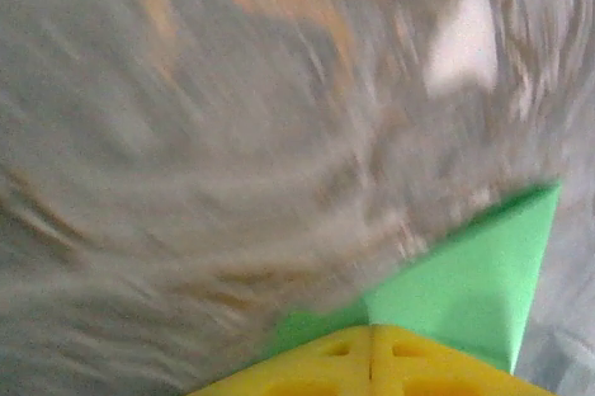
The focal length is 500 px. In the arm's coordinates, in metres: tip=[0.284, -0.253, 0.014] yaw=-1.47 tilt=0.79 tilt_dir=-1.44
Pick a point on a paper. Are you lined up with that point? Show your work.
Paper: pixel (482, 281)
Where the gripper would land if lowered straight down: (360, 349)
Error right in the picture ≈ 0.039 m
Error up in the picture ≈ -0.003 m
Picture right, in the arm's axes = (cos(yaw), sin(yaw)) = (cos(-1.47), sin(-1.47)) = (0.101, -0.995)
Picture up, in the arm's axes = (-sin(yaw), cos(yaw)) = (0.995, 0.101)
Move = error right * picture right + error up * picture up = 0.039 * (0.101, -0.995) + (-0.003) * (0.995, 0.101) = (0.001, -0.039) m
Target = tip + move = (0.284, -0.253) + (0.001, -0.039) = (0.285, -0.292) m
Distance to move = sqrt(0.001^2 + (-0.039)^2) = 0.039 m
Lined up (within 0.02 m)? 0.039 >= 0.02, so no
